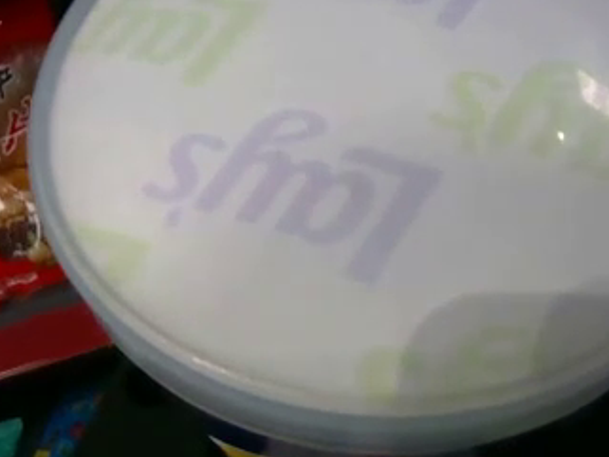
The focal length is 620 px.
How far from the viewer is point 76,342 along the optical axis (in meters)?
0.478

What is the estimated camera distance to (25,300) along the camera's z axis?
499 mm

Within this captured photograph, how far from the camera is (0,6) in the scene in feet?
1.843

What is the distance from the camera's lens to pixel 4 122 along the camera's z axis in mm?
518

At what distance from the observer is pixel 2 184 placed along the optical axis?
0.499m

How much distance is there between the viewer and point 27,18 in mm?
550

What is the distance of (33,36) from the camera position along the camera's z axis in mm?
547
